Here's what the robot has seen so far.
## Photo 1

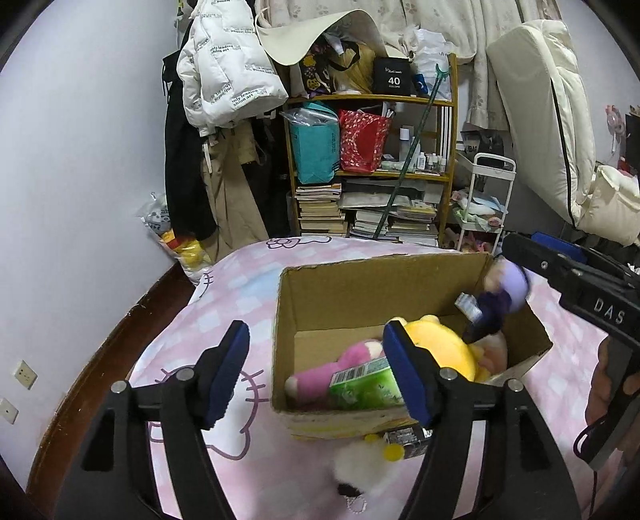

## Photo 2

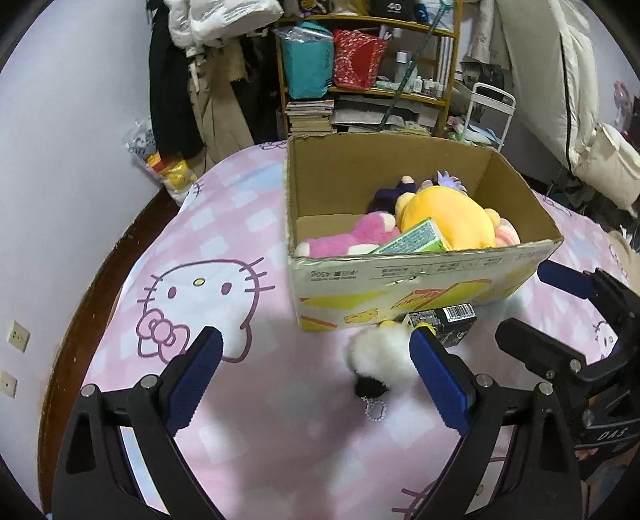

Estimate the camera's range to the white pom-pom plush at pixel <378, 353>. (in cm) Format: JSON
{"value_cm": 15.8}
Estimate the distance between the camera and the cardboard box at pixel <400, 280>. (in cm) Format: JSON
{"value_cm": 14.7}
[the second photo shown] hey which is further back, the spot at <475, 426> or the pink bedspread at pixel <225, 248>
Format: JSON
{"value": "pink bedspread at pixel <225, 248>"}
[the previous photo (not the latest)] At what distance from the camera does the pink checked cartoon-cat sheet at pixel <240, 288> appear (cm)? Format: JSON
{"value_cm": 41.0}
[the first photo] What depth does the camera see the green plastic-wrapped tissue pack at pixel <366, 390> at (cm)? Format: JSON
{"value_cm": 16.0}
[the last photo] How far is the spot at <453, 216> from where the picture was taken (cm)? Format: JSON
{"value_cm": 17.4}
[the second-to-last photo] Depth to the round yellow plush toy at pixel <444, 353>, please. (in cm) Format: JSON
{"value_cm": 16.7}
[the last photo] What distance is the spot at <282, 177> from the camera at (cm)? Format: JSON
{"value_cm": 37.1}
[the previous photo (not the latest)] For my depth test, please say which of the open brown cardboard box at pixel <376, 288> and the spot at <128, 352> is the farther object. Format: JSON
{"value": "spot at <128, 352>"}
